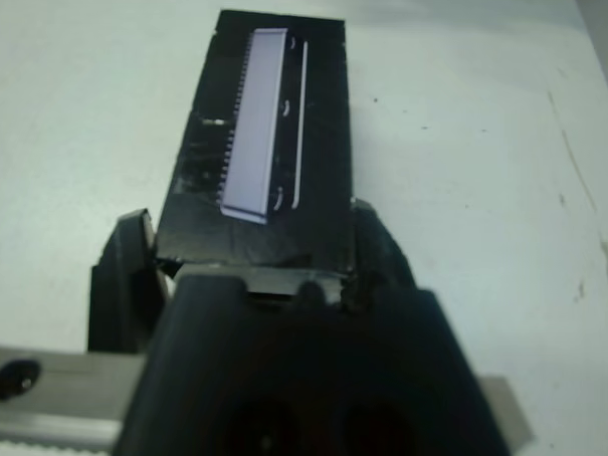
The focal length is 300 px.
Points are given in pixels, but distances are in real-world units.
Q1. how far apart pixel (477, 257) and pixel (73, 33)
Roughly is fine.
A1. 24 centimeters.

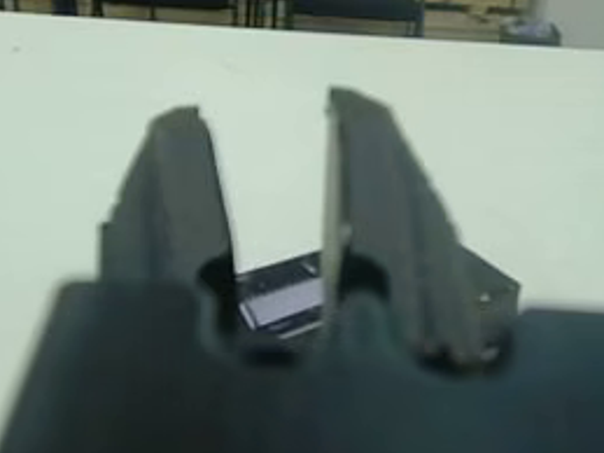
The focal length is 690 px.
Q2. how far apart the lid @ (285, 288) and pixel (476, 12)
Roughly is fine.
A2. 275 centimeters.

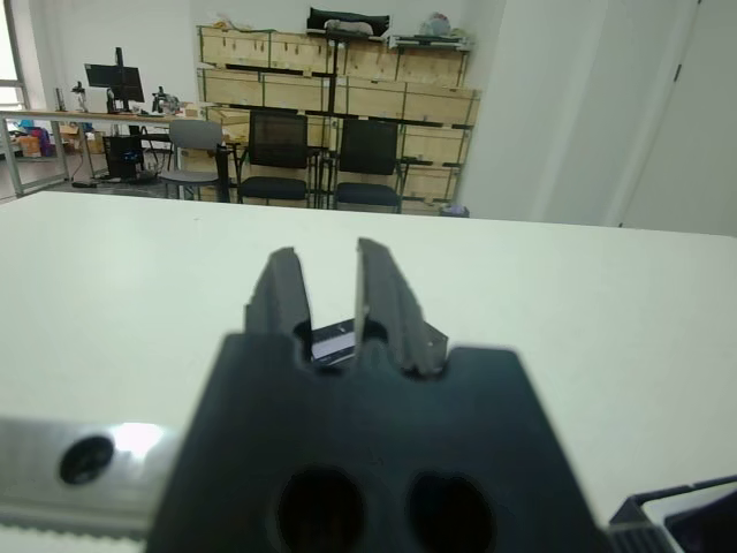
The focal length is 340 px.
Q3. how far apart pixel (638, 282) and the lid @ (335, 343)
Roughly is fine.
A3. 42 centimeters.

